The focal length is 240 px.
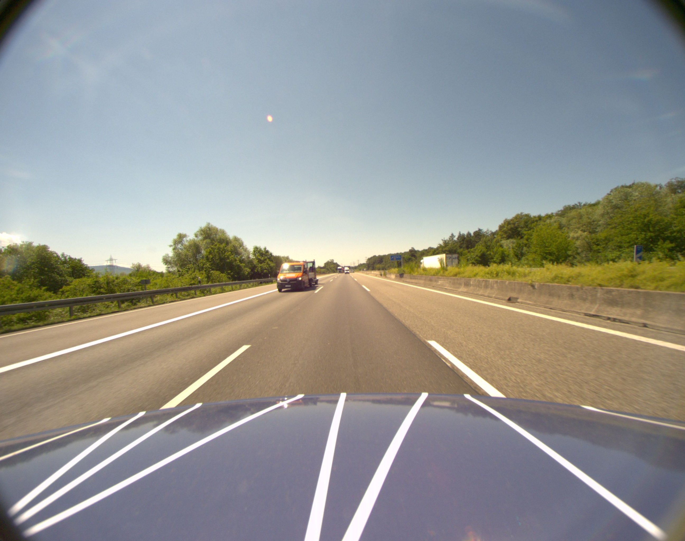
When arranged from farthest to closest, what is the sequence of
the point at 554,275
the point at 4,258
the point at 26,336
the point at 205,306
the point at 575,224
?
1. the point at 4,258
2. the point at 575,224
3. the point at 205,306
4. the point at 554,275
5. the point at 26,336

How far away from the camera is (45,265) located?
1902 inches

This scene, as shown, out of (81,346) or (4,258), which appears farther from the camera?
(4,258)

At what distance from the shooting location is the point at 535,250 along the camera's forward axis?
139 ft

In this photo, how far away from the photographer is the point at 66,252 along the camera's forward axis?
54709mm

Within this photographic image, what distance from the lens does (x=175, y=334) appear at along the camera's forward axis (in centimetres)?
675

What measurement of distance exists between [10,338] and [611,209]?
53797mm

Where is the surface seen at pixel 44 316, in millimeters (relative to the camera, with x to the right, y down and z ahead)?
(-12381, 1792, 9947)

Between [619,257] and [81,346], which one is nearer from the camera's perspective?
[81,346]

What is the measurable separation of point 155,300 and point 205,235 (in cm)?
2878

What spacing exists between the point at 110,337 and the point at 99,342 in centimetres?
57

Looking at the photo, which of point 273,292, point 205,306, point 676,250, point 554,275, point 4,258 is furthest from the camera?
point 4,258

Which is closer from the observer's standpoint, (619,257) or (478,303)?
(478,303)

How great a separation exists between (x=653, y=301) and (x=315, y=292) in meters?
16.0

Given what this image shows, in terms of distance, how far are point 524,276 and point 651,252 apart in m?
23.1

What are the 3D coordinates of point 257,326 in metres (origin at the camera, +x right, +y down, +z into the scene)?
(-2.66, 1.63, 7.44)

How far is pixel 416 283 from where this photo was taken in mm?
22958

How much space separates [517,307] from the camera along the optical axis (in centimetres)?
907

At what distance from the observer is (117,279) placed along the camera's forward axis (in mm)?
15442

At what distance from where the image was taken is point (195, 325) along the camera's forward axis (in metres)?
7.93

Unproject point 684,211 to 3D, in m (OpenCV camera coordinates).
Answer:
(32.01, -5.74, 22.58)

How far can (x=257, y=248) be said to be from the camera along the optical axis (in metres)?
48.5

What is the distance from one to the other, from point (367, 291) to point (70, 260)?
7449 cm
